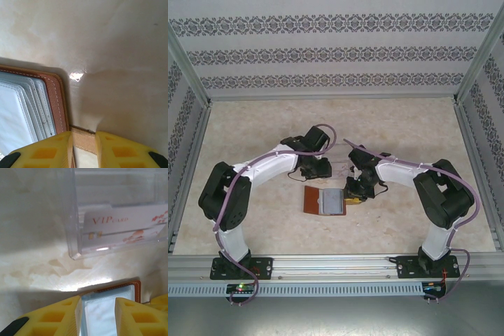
gripper advance to level with the card near 128,220 (meters): 0.045
Wrist camera up/down from the gripper axis toward the card near 128,220: up
the card near 128,220 left or right of hand: right
